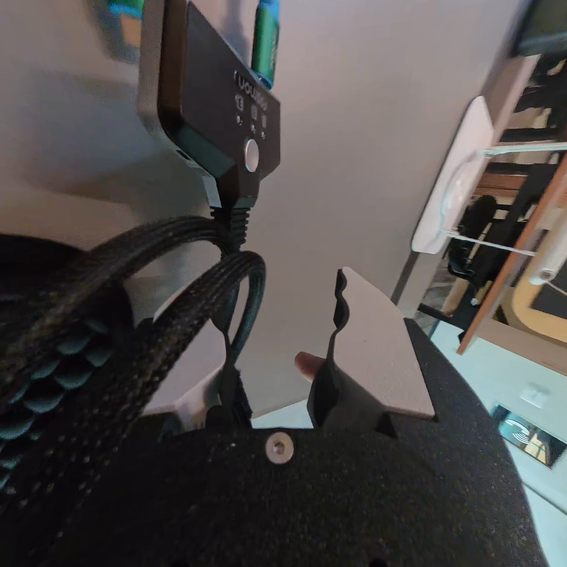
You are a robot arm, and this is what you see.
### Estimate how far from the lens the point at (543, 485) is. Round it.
324 centimeters

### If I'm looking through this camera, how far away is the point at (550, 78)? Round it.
139 centimeters

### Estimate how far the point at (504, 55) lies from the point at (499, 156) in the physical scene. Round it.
364 centimeters

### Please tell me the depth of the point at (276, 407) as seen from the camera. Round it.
32 centimeters

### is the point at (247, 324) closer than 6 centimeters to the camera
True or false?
false

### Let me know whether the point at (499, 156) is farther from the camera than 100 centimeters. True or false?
true

